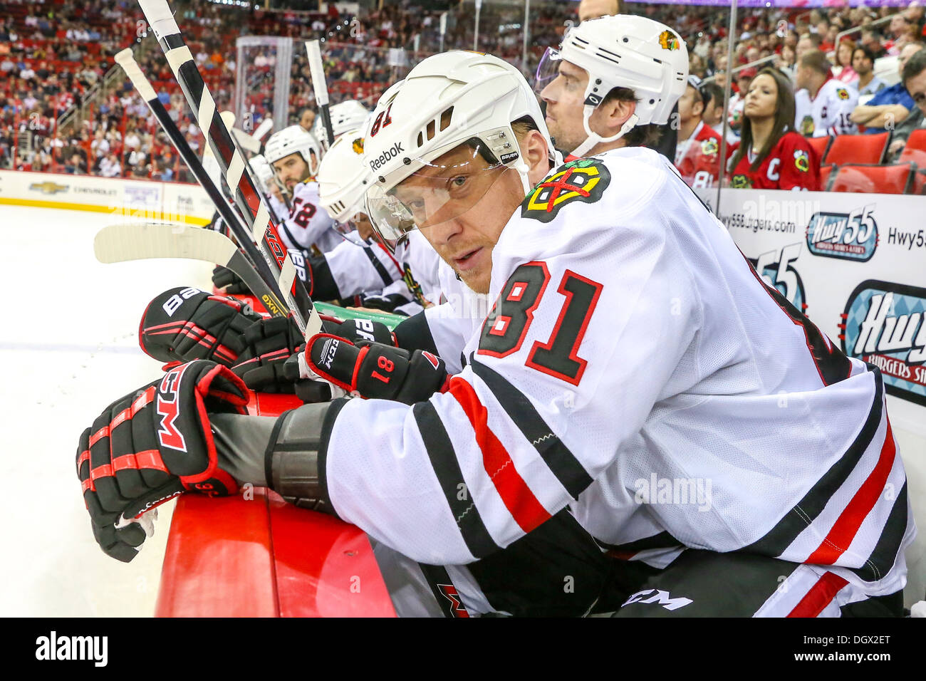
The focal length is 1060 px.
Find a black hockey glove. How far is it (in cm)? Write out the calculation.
Pixel: (154, 450)
Edge pixels: (93, 536), (223, 367)
Size in the image = sqrt((223 - 93)^2 + (536 - 367)^2) = 213 px
True size ≈ 26.1 cm
Distance from the camera = focal length * true size / size in the image = 1060 * 26.1 / 213 = 129.9 cm
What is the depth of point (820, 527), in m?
1.342
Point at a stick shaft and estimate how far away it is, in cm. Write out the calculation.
Pixel: (199, 172)
Edge pixels: (121, 51), (284, 307)
Size in the image = sqrt((284 - 121)^2 + (307 - 51)^2) = 303 px
True size ≈ 50.3 cm
Distance from the camera = focal length * true size / size in the image = 1060 * 50.3 / 303 = 176.0 cm
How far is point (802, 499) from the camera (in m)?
1.342
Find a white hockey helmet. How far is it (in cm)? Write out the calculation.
Pixel: (445, 127)
Edge pixels: (367, 206), (516, 70)
Size in the image = sqrt((516 - 367)^2 + (206 - 70)^2) = 202 px
True size ≈ 30.9 cm
Distance from the camera = focal length * true size / size in the image = 1060 * 30.9 / 202 = 162.1 cm
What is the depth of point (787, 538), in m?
1.333
